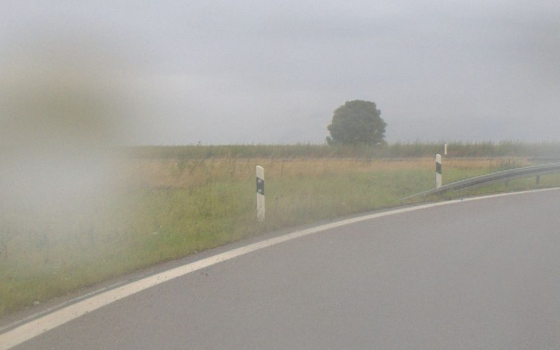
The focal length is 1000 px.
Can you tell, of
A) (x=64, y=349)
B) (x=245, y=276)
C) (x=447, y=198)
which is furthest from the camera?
(x=447, y=198)

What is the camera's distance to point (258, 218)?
16.9 meters

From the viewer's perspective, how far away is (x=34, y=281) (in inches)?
404

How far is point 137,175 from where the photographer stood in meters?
27.1

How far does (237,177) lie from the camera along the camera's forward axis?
30.3 meters

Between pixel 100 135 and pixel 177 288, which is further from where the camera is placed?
pixel 100 135

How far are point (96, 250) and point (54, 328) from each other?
5581 mm

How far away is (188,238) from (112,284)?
4369 millimetres

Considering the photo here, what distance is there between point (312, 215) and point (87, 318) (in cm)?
1047

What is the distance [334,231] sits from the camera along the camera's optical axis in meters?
16.2

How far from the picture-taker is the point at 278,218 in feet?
55.8

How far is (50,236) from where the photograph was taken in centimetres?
1504

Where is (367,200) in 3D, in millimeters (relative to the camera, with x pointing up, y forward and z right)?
(-522, 21291, 1872)

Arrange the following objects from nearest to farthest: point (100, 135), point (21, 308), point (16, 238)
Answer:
point (21, 308)
point (16, 238)
point (100, 135)

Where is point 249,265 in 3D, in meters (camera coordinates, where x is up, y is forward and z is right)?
(-1.04, 12.04, -0.37)

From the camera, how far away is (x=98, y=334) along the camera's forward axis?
772cm

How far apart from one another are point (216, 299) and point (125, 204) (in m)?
10.5

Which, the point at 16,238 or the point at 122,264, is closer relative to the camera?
the point at 122,264

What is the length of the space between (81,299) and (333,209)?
1058 centimetres

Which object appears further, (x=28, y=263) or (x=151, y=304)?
(x=28, y=263)

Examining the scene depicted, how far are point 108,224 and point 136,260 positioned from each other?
5.66 m

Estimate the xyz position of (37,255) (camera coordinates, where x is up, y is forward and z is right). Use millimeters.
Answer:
(-985, 12906, -3117)

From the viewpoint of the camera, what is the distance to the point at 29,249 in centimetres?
1356
